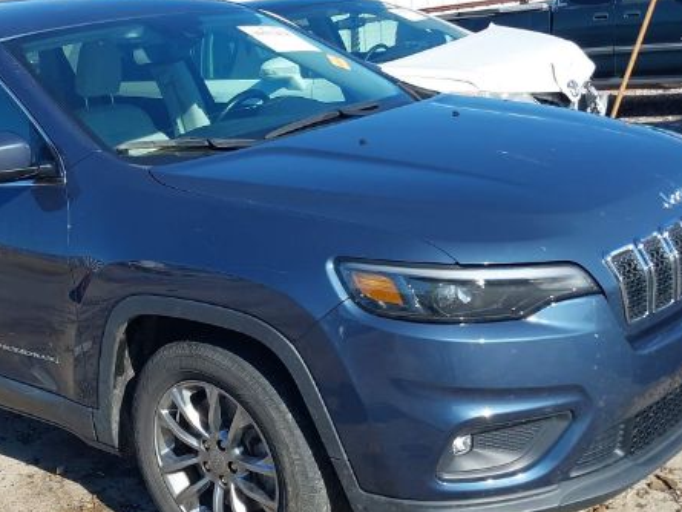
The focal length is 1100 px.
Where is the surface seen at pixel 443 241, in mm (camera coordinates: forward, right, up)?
(2985, 270, 38)

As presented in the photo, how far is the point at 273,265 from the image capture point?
310 centimetres

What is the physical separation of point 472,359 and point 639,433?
661 millimetres

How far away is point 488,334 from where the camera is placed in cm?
293

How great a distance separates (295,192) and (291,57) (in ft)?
4.94

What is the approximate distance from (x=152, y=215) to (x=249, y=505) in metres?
0.97

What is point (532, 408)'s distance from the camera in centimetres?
297

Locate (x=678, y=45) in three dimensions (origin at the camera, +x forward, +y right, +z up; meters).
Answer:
(12.36, 3.58, 2.24)

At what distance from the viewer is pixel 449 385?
292cm

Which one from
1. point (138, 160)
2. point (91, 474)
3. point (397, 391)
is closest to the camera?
point (397, 391)

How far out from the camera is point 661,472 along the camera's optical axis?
13.4ft

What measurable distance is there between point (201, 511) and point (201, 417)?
36 centimetres

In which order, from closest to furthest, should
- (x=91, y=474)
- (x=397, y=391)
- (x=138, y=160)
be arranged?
(x=397, y=391), (x=138, y=160), (x=91, y=474)

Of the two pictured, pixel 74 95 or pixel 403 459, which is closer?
pixel 403 459

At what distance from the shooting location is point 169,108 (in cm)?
398

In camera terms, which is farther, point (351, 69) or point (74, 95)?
point (351, 69)

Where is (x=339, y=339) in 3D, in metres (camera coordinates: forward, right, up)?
(2.99, -0.01, -0.23)

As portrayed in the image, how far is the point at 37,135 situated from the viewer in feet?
12.4

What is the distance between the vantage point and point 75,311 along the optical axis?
3.62 meters

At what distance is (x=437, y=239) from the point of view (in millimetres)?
2989

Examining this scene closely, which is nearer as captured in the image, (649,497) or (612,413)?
(612,413)

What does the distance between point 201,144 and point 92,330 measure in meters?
0.73

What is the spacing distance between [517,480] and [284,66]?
214 cm
